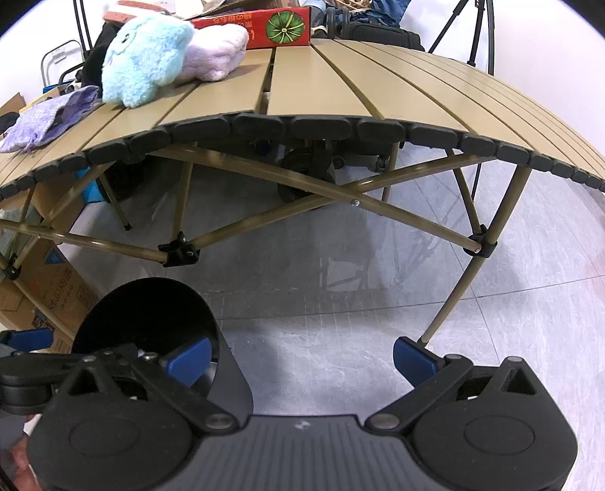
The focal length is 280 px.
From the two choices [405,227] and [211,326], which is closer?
[211,326]

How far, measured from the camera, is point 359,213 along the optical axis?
83.3 cm

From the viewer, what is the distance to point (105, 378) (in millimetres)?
64

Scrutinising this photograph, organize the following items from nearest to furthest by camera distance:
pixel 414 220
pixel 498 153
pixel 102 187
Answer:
pixel 498 153 → pixel 414 220 → pixel 102 187

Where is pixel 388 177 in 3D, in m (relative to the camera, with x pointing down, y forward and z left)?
(-0.093, 0.255, -0.082)

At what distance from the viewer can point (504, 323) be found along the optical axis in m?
0.589

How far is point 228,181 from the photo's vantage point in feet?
3.087

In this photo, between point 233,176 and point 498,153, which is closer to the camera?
point 498,153

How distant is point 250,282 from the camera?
0.674 metres

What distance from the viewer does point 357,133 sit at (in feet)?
0.412

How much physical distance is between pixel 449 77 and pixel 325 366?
536mm

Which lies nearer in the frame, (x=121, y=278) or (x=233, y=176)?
(x=121, y=278)

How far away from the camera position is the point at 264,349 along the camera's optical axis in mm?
569

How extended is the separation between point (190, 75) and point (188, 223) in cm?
68.8

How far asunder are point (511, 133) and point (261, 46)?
1.261 ft

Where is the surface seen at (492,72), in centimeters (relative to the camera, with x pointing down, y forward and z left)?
(-66.5, 59.1, -62.6)

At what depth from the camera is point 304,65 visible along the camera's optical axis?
0.214 m

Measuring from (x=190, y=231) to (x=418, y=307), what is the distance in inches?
26.24

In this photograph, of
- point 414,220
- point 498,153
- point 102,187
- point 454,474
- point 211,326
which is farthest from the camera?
point 102,187

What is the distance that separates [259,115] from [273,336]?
0.516 m

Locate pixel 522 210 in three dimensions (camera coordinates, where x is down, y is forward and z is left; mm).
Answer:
(-261, 890, -913)

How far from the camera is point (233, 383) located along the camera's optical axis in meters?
0.334

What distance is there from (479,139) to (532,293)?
0.802m
